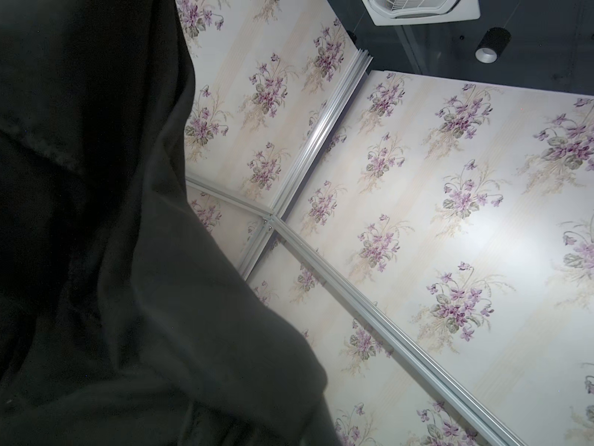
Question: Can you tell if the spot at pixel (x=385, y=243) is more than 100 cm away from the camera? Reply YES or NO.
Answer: NO

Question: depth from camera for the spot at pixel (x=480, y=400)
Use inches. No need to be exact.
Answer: 18

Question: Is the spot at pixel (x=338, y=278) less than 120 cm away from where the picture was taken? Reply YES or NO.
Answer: YES

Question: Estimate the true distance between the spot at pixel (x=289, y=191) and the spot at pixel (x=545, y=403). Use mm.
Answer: 701

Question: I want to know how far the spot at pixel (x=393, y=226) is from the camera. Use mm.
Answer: 653

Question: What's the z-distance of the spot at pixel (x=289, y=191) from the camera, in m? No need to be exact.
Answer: 0.83

